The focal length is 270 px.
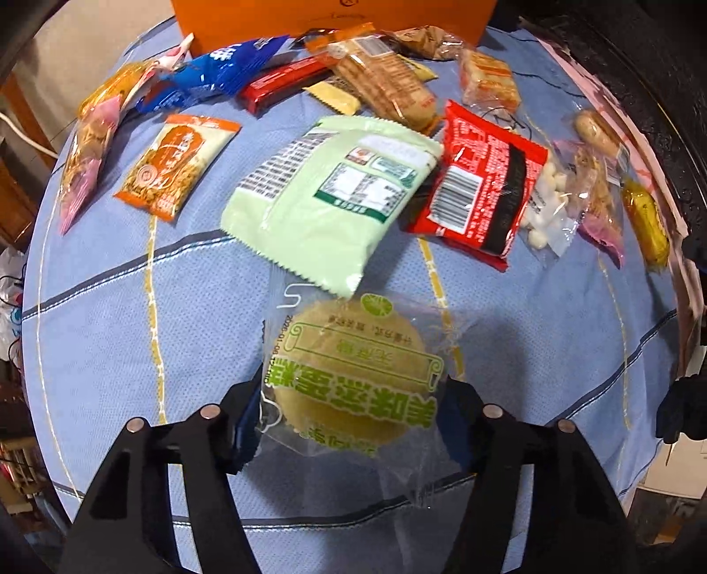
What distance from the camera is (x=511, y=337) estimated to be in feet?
0.427

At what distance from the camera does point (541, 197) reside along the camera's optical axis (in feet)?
0.425

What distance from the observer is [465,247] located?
0.450 ft

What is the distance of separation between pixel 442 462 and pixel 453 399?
0.061 metres

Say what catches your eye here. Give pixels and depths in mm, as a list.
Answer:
- blue cloth (132, 309): 120 mm

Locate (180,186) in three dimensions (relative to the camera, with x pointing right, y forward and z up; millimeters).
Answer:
(-102, 131, 63)

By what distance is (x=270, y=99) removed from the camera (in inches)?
5.97

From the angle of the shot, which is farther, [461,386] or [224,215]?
[224,215]

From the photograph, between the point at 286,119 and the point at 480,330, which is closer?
the point at 480,330

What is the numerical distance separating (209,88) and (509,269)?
235mm

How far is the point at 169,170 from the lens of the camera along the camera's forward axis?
0.130 metres

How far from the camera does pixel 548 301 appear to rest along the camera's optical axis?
13.6 centimetres

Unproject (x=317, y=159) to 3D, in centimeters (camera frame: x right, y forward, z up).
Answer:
(-1.6, 11.5, 6.1)

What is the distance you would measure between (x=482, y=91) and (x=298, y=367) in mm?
227

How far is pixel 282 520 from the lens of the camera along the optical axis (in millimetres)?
101

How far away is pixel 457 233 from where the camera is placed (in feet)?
0.406

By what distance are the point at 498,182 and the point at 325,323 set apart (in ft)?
0.348

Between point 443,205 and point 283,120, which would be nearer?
point 443,205
